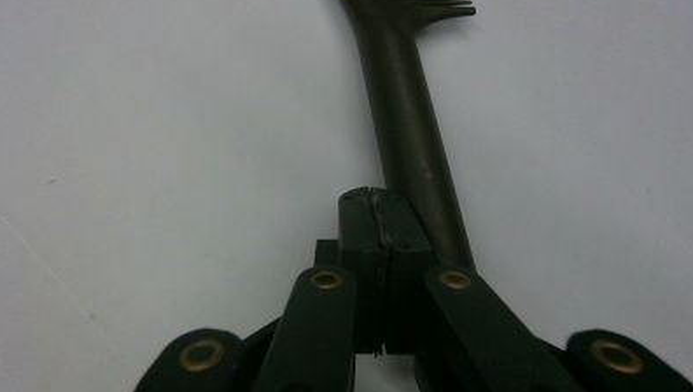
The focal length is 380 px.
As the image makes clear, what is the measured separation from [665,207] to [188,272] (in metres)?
0.15

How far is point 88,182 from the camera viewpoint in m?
0.11

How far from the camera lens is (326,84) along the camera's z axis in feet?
0.42

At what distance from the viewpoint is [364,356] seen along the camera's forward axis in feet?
0.32

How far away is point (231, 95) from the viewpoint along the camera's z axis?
124 mm

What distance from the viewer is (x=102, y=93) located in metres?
0.12

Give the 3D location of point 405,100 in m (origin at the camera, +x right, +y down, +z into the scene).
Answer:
(0.015, -0.024, 0.096)

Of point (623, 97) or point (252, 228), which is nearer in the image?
point (252, 228)

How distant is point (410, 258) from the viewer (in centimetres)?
7.2

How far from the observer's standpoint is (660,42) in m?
0.15

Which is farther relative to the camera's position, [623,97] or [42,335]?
[623,97]

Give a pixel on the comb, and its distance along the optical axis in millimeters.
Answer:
(408, 102), 96 millimeters

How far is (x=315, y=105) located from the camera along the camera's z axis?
12.6 centimetres

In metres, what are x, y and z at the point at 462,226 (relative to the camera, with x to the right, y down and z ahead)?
(0.027, 0.007, 0.090)

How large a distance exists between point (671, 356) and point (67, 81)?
0.20 m

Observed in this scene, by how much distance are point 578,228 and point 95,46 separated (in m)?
0.17

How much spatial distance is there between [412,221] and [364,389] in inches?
1.90

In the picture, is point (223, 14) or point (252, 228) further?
point (223, 14)
